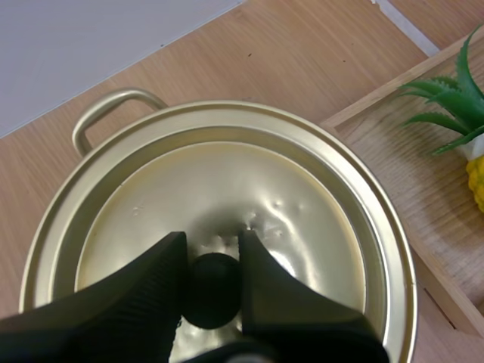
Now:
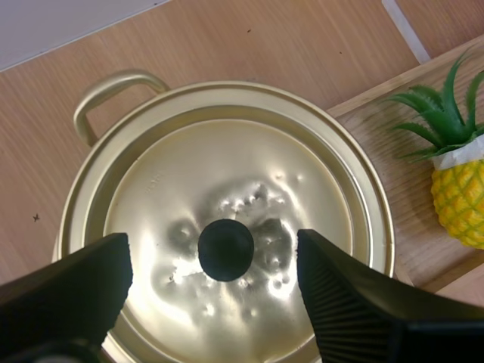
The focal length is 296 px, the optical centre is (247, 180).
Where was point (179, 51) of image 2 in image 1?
[185, 82]
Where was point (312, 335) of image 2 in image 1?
hidden
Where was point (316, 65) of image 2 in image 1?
[320, 76]
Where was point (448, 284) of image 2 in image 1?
out of view
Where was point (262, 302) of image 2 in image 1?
hidden
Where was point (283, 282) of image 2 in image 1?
hidden
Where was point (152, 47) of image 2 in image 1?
[160, 82]
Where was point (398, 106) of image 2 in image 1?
[415, 102]
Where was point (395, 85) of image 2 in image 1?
[406, 80]
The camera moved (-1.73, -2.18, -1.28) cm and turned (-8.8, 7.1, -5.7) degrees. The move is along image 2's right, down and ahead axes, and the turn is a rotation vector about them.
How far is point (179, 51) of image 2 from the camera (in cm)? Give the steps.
Match in image 1: (185, 82)
Lens distortion: small
Corrected for the turn = (185, 82) rotated by (8.8, -7.1, 5.7) degrees = (153, 16)
Shift in y = 16 - 51 = -35 px
Pixels from centre = 16 - 180 = -164 px
Depth = (focal length · move down - pixels from centre · move ahead) / shift = (296 · (-2.18) - (-164) · (-1.28)) / (-35) = (-645.28 - 209.92) / (-35) = -855.2 / (-35) = 24.4 cm
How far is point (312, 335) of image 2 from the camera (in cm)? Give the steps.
Match in image 1: hidden, so can't triangulate
Depth by eye ≈ 15.4 cm
